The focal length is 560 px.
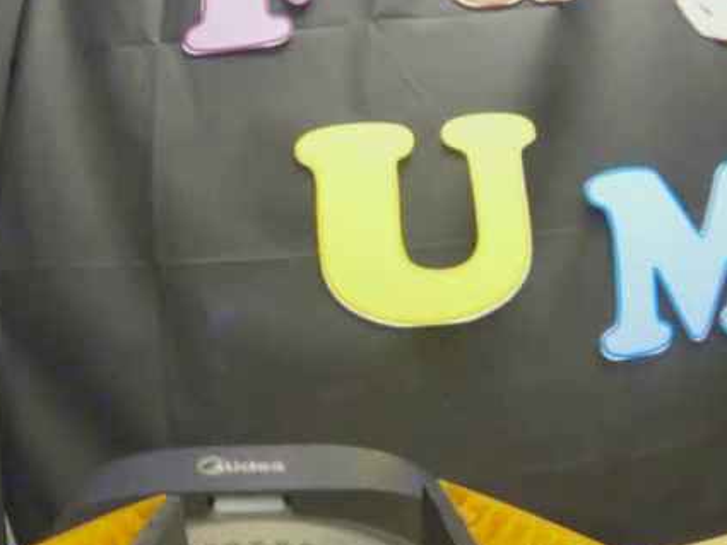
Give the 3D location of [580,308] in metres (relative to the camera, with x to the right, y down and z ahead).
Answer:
(0.323, 0.065, 0.768)

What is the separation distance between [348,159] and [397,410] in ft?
1.384

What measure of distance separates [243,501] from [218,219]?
0.621 metres

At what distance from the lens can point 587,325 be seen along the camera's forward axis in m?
0.766

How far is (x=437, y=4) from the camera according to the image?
0.822 m

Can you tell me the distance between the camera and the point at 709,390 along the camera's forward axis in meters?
0.742

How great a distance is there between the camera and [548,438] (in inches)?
29.75

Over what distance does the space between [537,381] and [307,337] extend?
346 mm

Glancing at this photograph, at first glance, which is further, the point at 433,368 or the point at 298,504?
the point at 433,368

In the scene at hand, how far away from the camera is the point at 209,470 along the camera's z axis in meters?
0.243

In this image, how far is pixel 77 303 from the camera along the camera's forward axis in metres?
0.788

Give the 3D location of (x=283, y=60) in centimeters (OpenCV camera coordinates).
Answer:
(-12.6, -39.1, 82.0)

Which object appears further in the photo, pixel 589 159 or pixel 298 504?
pixel 589 159

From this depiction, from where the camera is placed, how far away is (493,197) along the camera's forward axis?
76.0 cm

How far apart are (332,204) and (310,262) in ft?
0.330

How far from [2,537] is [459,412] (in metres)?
0.809

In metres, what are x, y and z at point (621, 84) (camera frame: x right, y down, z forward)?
(0.443, -0.341, 0.794)

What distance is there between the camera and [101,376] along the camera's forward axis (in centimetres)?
78.2

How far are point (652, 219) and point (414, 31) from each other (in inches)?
20.28

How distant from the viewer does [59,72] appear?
82.8 centimetres

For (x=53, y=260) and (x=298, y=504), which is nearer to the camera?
(x=298, y=504)
